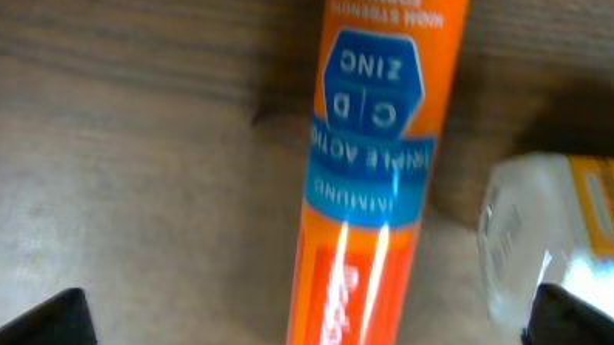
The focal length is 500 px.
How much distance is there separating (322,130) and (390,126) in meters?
0.01

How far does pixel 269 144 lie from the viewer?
0.13m

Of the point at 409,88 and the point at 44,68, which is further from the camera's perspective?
the point at 44,68

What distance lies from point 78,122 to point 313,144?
0.211 ft

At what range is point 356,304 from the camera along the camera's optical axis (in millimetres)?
110

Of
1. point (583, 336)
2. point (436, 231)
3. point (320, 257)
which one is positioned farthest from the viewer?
point (436, 231)

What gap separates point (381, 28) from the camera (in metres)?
0.09

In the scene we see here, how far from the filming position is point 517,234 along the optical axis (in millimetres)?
111

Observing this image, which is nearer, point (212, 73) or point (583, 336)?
point (583, 336)

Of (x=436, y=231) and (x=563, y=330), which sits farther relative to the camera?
(x=436, y=231)

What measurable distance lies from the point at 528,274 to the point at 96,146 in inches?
4.22

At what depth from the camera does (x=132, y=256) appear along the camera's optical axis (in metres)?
0.14

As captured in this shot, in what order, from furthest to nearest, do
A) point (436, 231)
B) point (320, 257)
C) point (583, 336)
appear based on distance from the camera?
point (436, 231) > point (320, 257) > point (583, 336)

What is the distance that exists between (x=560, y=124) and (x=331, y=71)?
6.6 cm

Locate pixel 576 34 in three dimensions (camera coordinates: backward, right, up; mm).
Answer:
(-113, 63, 32)

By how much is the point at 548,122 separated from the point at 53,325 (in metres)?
0.11

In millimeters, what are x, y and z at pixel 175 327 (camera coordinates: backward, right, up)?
(-155, -40, -46)

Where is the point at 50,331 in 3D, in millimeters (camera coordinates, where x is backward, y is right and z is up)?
(-82, -41, -25)

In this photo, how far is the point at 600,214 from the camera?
99 mm

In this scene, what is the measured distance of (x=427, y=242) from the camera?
13.9cm

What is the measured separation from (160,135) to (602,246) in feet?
0.33

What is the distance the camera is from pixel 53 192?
0.14 m

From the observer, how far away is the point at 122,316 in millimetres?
154
